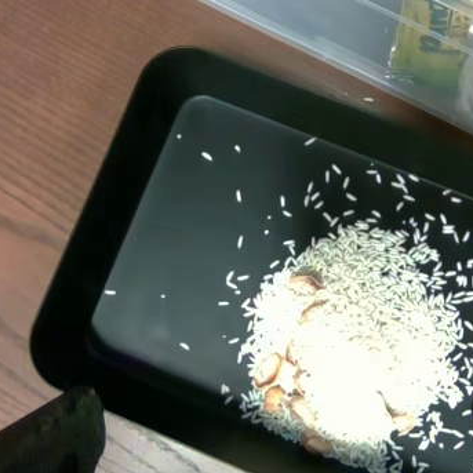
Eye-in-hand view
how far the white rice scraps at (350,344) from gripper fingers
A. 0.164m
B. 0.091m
A. 0.164m

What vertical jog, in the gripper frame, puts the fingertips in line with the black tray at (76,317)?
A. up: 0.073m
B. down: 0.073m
B. down: 0.073m

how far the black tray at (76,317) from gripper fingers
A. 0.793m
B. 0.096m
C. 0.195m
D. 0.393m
C. 0.195m

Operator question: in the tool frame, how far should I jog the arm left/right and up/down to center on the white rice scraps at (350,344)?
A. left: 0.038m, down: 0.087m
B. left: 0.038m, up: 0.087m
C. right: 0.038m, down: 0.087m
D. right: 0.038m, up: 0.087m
C. right: 0.038m, down: 0.087m

